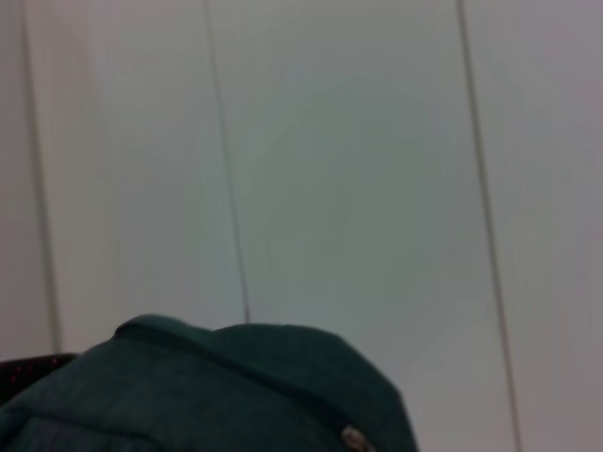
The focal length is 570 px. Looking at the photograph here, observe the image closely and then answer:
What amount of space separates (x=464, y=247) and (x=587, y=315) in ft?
0.31

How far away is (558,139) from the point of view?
1.295 feet

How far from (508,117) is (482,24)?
0.07 metres

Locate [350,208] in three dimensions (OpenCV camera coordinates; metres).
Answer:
(0.038, -0.017, 0.492)

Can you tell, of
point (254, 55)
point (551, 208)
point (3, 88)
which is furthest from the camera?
point (3, 88)

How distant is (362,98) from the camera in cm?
47.3

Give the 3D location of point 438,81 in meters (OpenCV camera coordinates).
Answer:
(0.100, -0.112, 0.437)

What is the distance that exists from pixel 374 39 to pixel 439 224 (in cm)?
15.8

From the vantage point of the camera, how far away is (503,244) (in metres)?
0.42

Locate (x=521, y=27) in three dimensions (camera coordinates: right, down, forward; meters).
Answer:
(0.149, -0.139, 0.400)

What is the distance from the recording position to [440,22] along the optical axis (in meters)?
0.43

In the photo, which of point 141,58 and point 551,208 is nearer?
point 551,208

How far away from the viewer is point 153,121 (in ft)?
2.01

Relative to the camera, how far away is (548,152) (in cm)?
39.9

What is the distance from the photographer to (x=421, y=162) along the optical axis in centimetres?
45.1

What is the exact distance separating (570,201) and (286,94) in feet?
0.83

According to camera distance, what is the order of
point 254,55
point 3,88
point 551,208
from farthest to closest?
point 3,88 > point 254,55 > point 551,208

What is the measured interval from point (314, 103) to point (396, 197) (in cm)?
11.2

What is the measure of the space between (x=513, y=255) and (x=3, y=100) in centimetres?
64.1

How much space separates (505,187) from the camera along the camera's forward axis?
418 mm

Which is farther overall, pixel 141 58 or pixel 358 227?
pixel 141 58

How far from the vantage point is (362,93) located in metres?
0.47

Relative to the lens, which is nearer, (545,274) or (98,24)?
(545,274)
